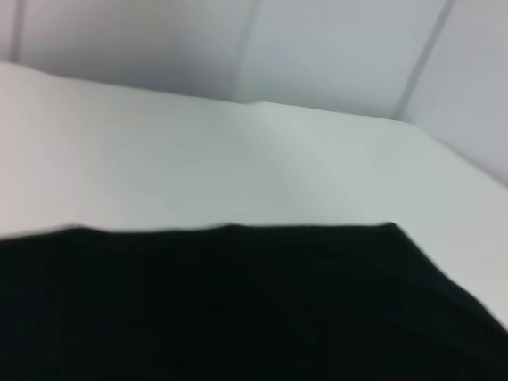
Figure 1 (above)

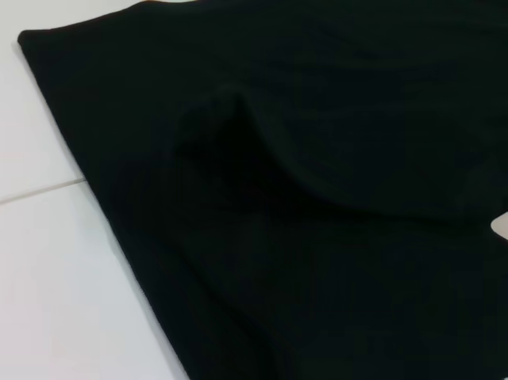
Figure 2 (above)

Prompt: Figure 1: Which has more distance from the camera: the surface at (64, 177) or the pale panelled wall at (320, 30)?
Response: I think the pale panelled wall at (320, 30).

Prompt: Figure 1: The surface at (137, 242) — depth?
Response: It's 482 millimetres away.

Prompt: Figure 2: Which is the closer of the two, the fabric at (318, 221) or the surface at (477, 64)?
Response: The fabric at (318, 221) sits closer.

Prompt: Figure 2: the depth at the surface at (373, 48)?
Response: 421 millimetres, roughly.

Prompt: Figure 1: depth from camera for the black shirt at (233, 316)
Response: 442 millimetres from the camera.

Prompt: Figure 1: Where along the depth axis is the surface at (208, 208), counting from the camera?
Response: It's roughly 573 millimetres from the lens.

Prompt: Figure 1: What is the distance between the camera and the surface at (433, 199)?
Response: Depth: 796 millimetres.

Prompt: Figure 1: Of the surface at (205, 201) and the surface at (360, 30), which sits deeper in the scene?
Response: My answer is the surface at (360, 30).

